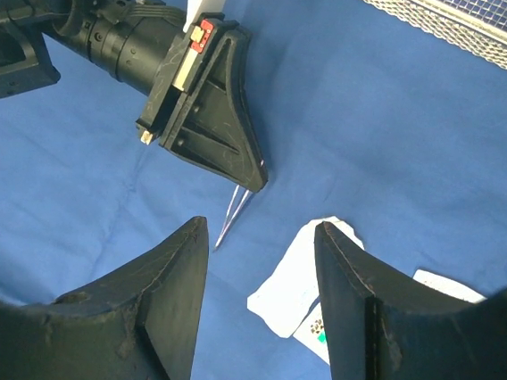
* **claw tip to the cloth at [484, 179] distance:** 213 millimetres
